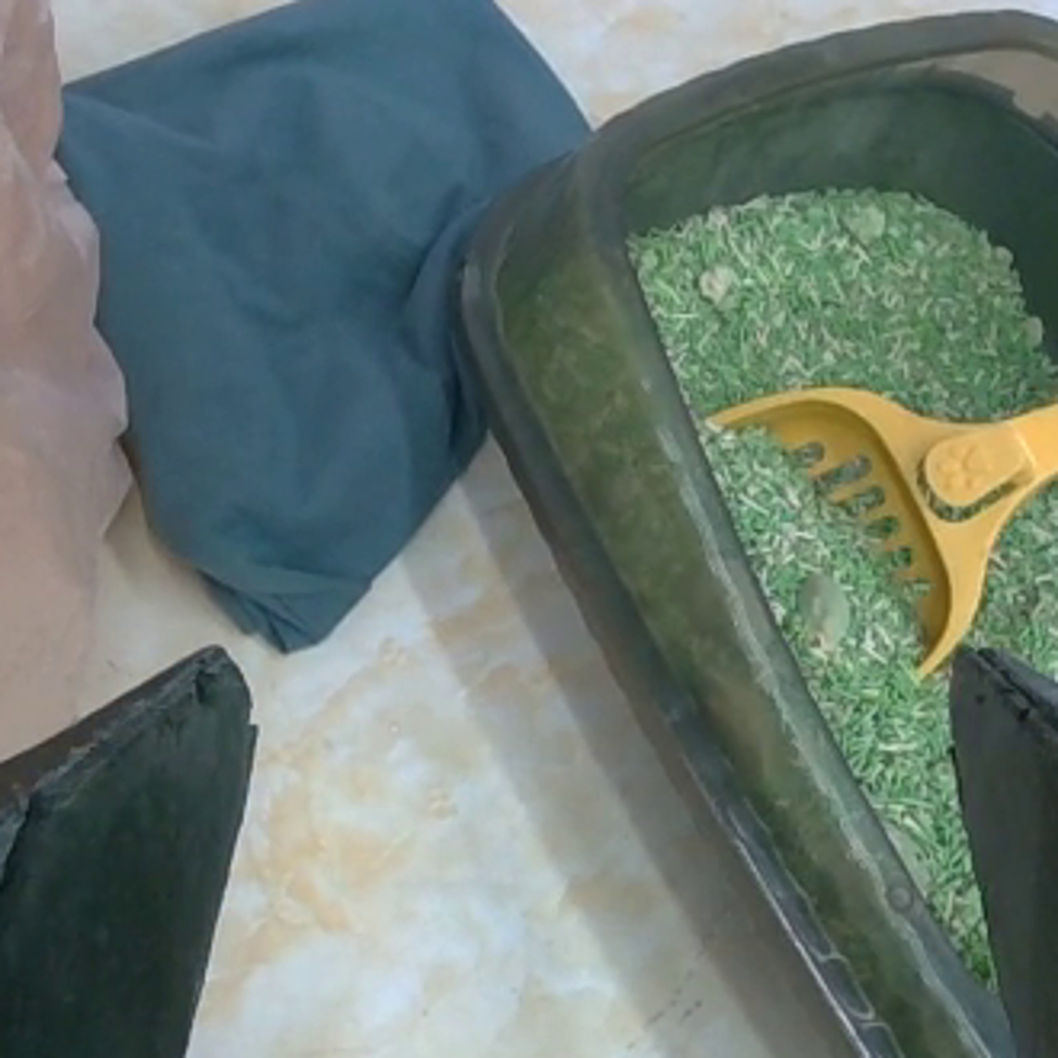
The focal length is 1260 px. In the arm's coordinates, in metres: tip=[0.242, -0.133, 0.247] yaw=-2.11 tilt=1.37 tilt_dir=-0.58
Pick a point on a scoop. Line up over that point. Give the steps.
Scoop: pixel (892, 476)
Where the gripper would land: (425, 971)
Gap right in the image ≈ 0.125 m
Gap up in the image ≈ 0.139 m
Image right, in the arm's axes = (cos(yaw), sin(yaw)) = (cos(-2.11), sin(-2.11)) = (-0.513, -0.858)
Image up, in the arm's axes = (-sin(yaw), cos(yaw)) = (0.858, -0.513)
Move = gap right * image right + gap up * image up = 0.125 * (-0.513, -0.858) + 0.139 * (0.858, -0.513) = (0.055, -0.179) m
New position = tip + move = (0.242, -0.133) + (0.055, -0.179) = (0.297, -0.312) m
Distance to move = sqrt(0.055^2 + (-0.179)^2) = 0.187 m
Lined up before moving (within 0.02 m)? 0.187 >= 0.02, so no
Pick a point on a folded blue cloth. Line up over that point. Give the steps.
Folded blue cloth: pixel (306, 248)
Where the gripper would land: (425, 971)
Gap right in the image ≈ -0.057 m
Gap up in the image ≈ 0.207 m
Image right, in the arm's axes = (cos(yaw), sin(yaw)) = (cos(-2.11), sin(-2.11)) = (-0.513, -0.858)
Image up, in the arm's axes = (-sin(yaw), cos(yaw)) = (0.858, -0.513)
Move = gap right * image right + gap up * image up = -0.057 * (-0.513, -0.858) + 0.207 * (0.858, -0.513) = (0.207, -0.057) m
New position = tip + move = (0.242, -0.133) + (0.207, -0.057) = (0.449, -0.190) m
Distance to move = sqrt(0.207^2 + (-0.057)^2) = 0.215 m
Lined up before moving (within 0.02 m)? 0.215 >= 0.02, so no
